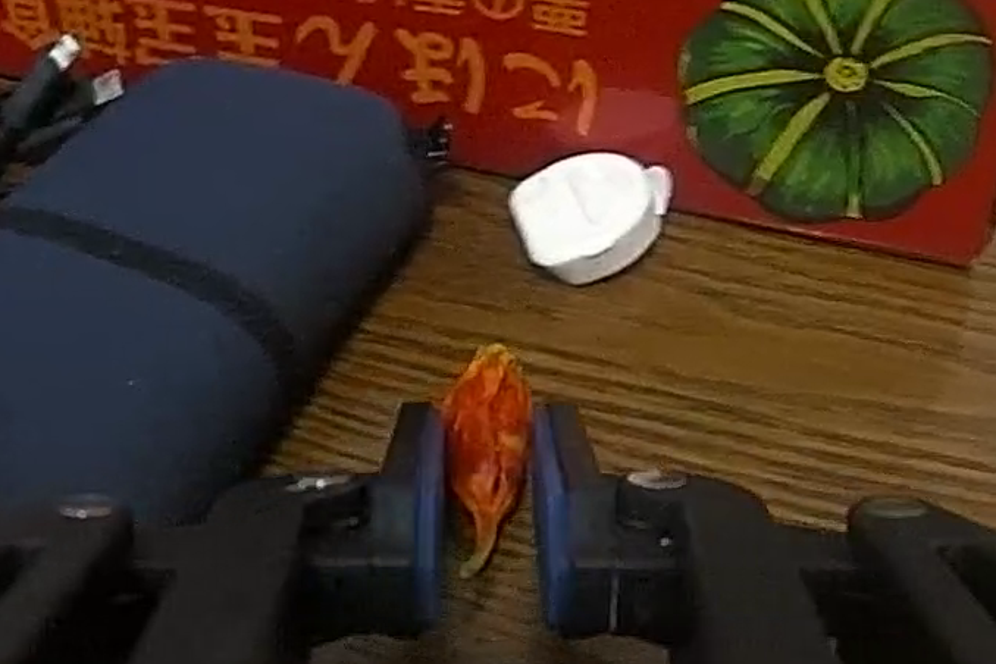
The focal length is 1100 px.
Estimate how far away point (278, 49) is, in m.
0.236
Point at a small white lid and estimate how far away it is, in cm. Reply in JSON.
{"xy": [586, 221], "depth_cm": 20.9}
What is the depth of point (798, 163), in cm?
21.0
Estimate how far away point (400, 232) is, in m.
0.208
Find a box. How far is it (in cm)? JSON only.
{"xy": [823, 81], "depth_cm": 19.7}
